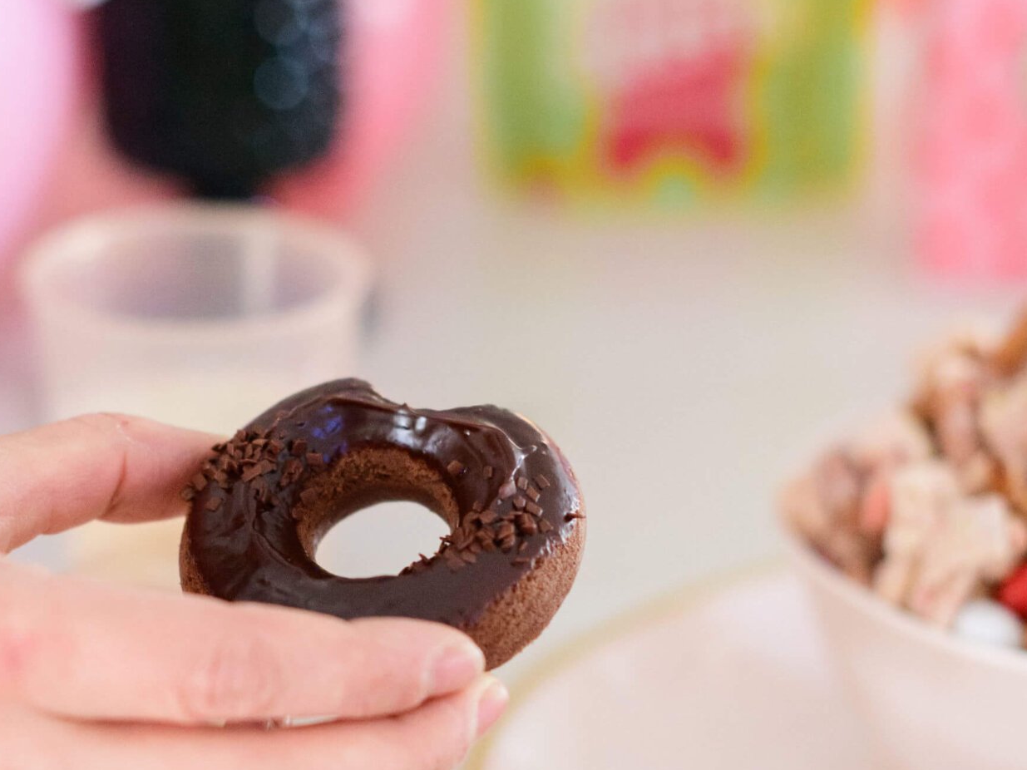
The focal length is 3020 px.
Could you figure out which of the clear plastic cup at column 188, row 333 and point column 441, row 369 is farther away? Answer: point column 441, row 369
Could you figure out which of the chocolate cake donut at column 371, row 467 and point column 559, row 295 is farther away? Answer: point column 559, row 295
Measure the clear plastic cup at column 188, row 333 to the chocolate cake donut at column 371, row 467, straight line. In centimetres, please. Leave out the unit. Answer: 23.8
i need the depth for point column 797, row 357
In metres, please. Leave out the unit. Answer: 0.977
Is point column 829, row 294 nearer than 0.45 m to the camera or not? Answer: no
